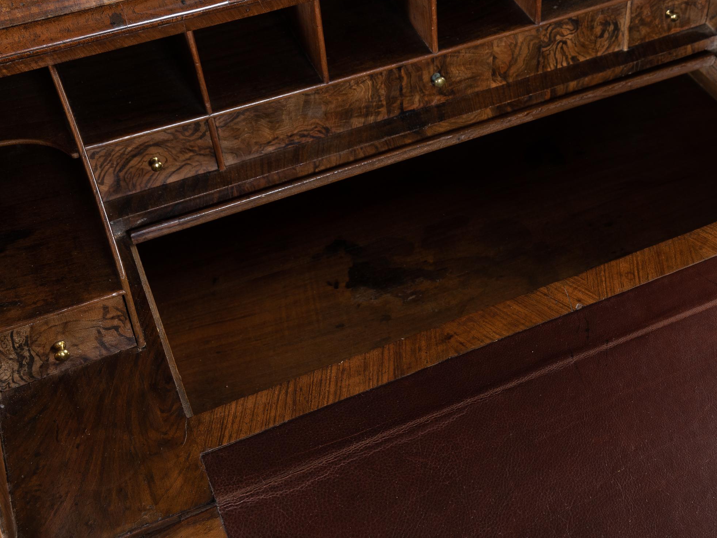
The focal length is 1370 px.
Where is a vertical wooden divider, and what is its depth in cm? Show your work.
Location: (100, 206)
Endpoints: (51, 65), (145, 346)
Size in pixels = √((145 - 51)² + (346 - 65)²) = 296 px
Physical size ≈ 25.0 cm
Distance from the camera = focal length · physical size / size in pixels = 1370 · 25.0 / 296 = 115.7 cm
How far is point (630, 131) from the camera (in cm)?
152.2
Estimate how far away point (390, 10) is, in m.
1.351
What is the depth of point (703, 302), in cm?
119.0
